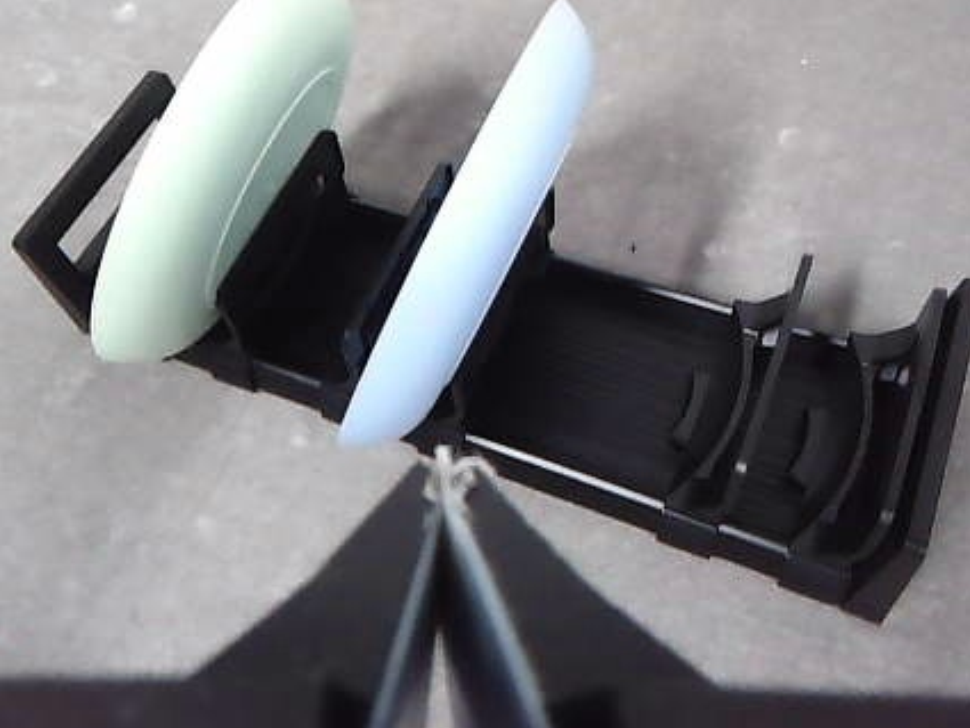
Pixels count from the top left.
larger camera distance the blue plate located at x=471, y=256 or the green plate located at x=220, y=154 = green plate
